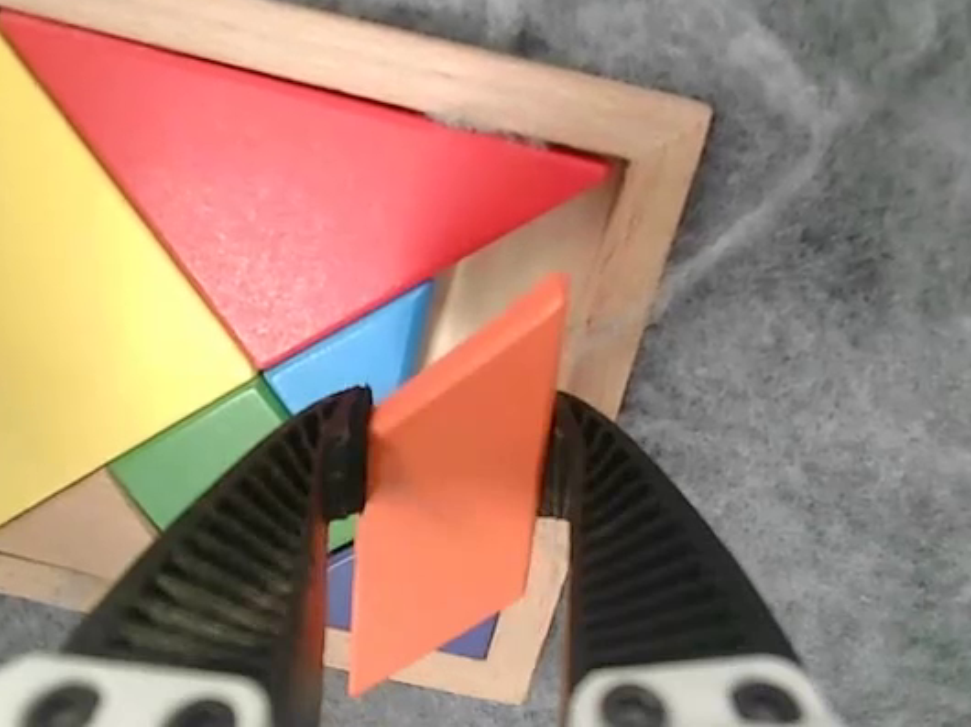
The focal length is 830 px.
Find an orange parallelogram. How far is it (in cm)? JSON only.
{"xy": [449, 480], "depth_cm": 12.5}
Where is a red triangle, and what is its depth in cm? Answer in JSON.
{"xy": [294, 226], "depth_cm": 14.1}
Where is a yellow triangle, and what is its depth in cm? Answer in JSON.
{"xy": [66, 295], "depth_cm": 14.7}
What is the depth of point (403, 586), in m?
0.14
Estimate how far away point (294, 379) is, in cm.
15.1
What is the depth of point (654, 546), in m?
0.10
